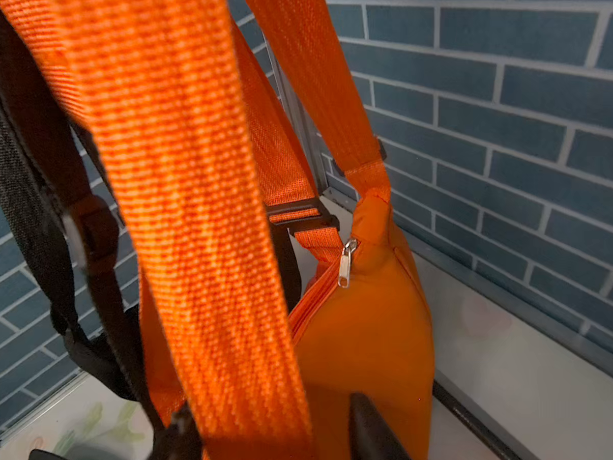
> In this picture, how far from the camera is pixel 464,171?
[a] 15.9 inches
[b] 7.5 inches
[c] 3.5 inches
a
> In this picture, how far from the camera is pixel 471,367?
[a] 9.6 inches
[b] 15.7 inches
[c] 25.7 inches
b
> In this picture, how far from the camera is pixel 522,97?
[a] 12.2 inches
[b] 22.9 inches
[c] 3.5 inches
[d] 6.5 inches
a
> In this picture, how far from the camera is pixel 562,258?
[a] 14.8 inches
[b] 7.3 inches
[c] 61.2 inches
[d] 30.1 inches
a
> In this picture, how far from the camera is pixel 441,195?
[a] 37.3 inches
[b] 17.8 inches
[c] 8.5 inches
b
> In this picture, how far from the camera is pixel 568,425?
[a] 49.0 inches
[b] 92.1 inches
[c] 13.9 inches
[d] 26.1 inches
c
